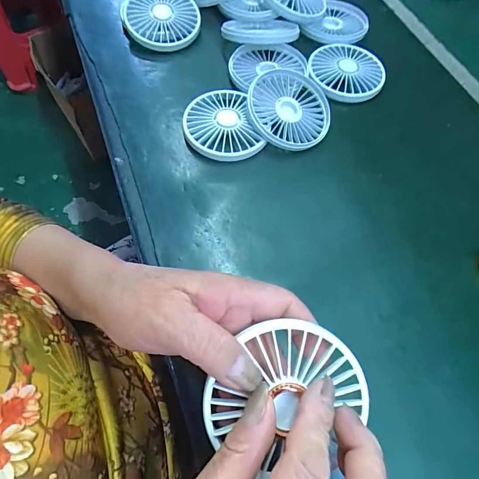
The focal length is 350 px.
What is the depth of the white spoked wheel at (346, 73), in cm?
41.1
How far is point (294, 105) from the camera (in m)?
0.36
